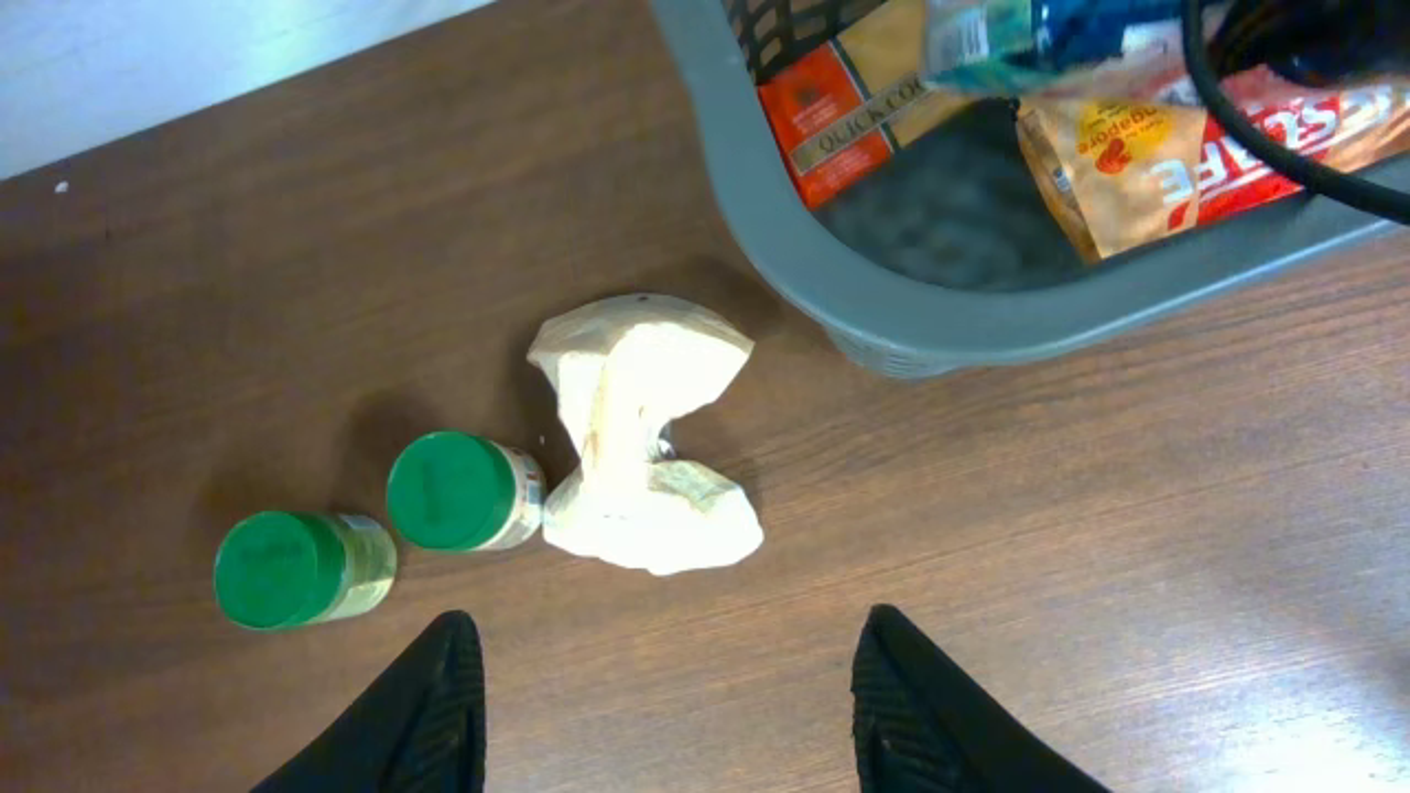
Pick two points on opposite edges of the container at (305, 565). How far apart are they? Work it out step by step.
True size ≈ 6.1 cm
Opposite edges: (305, 514), (305, 624)
Apparent size = 624 - 514 = 110 px
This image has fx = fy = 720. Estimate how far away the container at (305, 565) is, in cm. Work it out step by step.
Depth = focal length · true size / apparent size = 720 · 6.1 / 110 = 39.9 cm
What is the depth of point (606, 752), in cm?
43.4
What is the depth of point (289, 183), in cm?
54.7
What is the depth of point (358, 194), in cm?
53.5
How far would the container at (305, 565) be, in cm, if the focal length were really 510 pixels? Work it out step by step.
Depth = focal length · true size / apparent size = 510 · 6.1 / 110 = 28.3 cm
